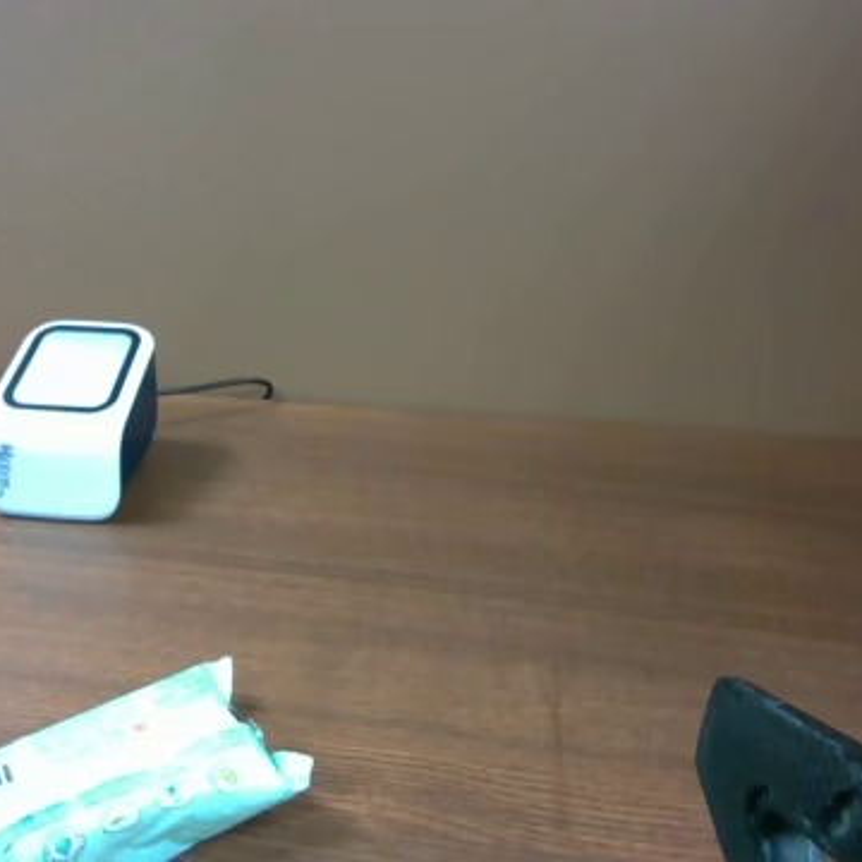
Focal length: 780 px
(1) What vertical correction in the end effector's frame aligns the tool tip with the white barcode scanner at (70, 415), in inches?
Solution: 4.4 in down
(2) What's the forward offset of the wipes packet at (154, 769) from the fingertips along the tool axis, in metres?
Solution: 0.121 m
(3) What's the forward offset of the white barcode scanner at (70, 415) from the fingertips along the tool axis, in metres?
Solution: 0.345 m
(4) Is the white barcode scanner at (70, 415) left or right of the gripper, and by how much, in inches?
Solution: 6.0 in left
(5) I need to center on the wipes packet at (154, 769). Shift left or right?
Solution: Left
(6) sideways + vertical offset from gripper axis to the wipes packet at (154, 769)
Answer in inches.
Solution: 2.3 in left, then 5.8 in down
